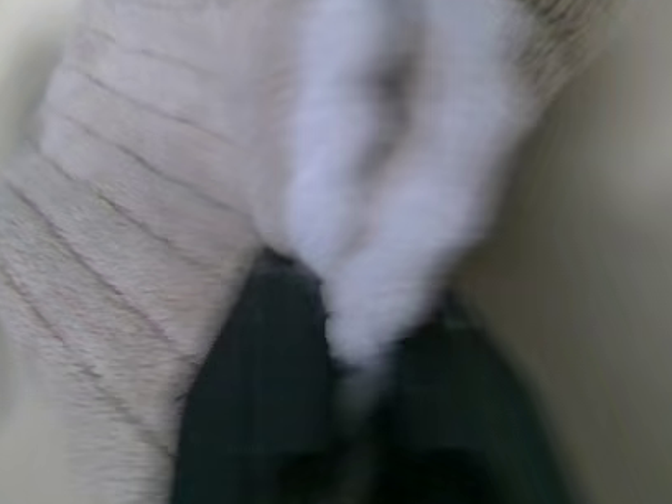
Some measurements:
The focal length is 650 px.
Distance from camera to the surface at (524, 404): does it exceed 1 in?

Yes

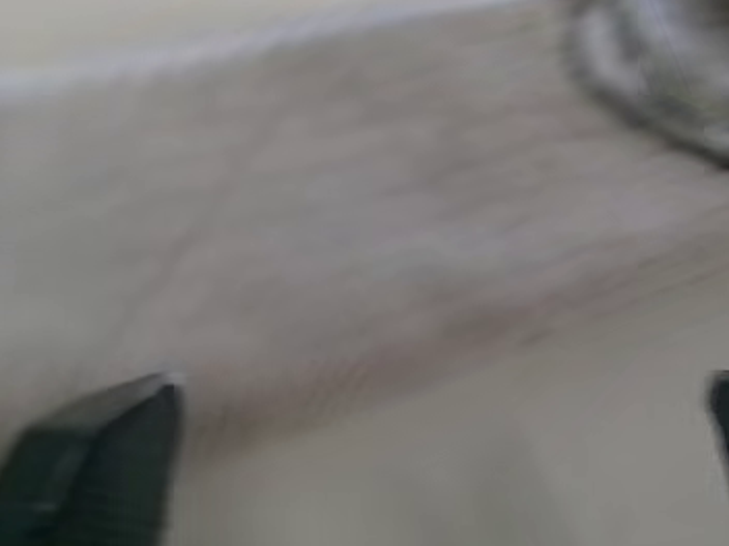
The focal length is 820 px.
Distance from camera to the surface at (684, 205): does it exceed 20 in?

No

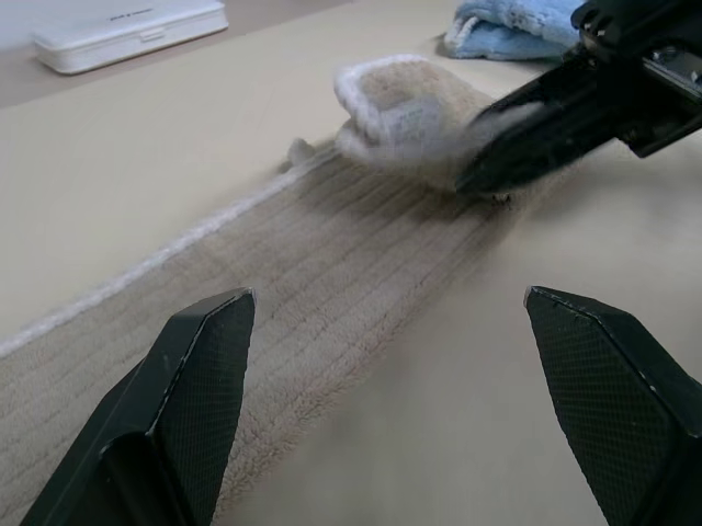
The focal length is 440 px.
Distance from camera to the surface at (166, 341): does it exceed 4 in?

No

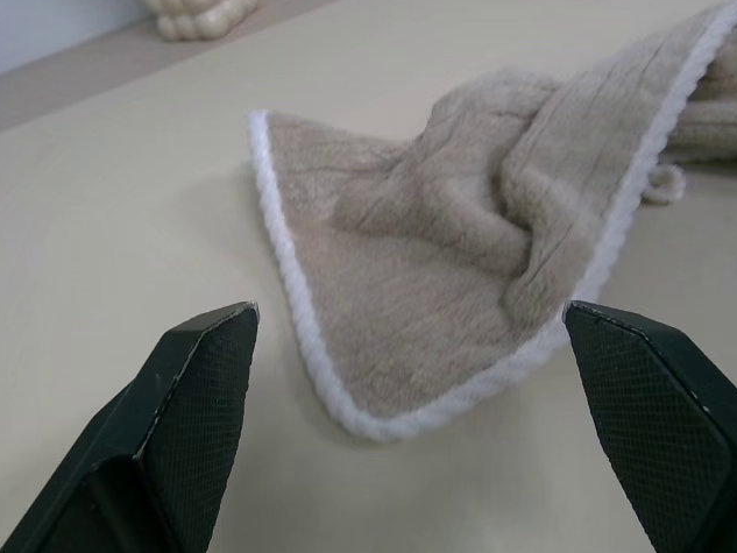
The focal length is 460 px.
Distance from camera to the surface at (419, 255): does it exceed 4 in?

Yes

